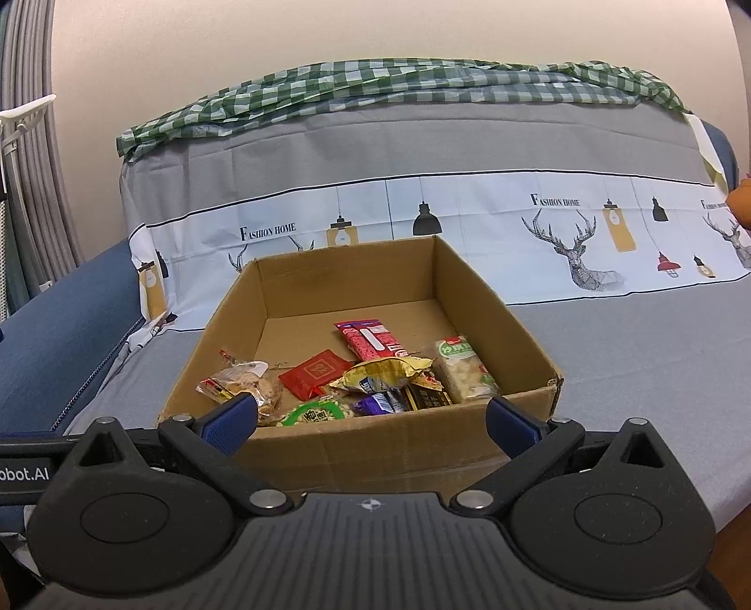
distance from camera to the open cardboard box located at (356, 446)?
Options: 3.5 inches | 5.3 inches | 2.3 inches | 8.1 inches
8.1 inches
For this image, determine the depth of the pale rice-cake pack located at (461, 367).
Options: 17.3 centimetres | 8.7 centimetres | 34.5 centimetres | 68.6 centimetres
34.5 centimetres
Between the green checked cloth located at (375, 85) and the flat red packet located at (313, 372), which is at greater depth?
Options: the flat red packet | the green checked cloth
the green checked cloth
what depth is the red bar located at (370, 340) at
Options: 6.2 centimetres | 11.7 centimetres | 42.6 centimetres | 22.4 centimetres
42.6 centimetres
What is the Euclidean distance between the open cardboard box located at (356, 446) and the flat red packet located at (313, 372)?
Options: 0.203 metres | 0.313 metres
0.203 metres
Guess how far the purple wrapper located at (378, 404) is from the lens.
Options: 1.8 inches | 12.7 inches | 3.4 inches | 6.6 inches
12.7 inches
